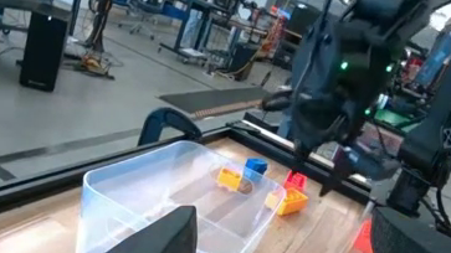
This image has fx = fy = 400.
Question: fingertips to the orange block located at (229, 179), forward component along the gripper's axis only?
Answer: Still 34.5 centimetres.

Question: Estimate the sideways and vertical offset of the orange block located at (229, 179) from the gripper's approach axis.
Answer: To line the gripper up with the orange block located at (229, 179) in its own frame, it should move 4.2 centimetres left and 13.2 centimetres down.

